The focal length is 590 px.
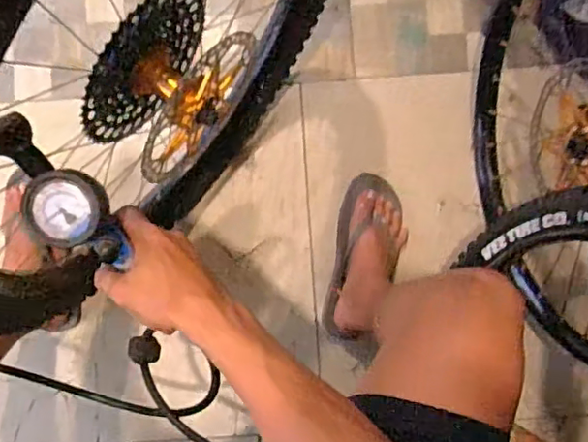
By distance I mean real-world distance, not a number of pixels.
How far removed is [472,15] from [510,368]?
75.7cm

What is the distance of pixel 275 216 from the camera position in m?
1.030

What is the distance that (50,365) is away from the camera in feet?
3.179

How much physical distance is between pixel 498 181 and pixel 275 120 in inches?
15.47

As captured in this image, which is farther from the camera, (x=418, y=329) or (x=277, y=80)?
(x=277, y=80)

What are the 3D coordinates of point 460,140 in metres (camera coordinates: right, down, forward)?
(0.287, -0.134, 1.043)

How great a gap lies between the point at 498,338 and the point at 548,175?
0.350 m

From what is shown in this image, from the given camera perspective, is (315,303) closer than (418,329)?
No

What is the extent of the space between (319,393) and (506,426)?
179mm

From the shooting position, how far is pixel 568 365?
0.880 metres

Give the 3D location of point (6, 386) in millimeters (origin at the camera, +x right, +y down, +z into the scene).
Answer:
(-483, 280, 962)

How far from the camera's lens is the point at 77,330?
3.230 ft

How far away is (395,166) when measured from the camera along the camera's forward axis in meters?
1.040

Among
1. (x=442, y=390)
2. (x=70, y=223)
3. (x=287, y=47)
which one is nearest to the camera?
(x=70, y=223)

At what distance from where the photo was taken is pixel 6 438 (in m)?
0.943

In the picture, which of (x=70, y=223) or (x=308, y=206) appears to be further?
(x=308, y=206)

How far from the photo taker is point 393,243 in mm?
1014

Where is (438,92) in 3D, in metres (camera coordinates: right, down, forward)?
(0.253, -0.219, 1.068)

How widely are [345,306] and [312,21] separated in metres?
0.449

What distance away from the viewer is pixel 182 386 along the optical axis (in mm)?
1025

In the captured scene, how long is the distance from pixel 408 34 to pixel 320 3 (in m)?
0.236

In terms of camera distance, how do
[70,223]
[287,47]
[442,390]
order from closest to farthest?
[70,223] < [442,390] < [287,47]

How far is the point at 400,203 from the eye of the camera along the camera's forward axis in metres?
1.022
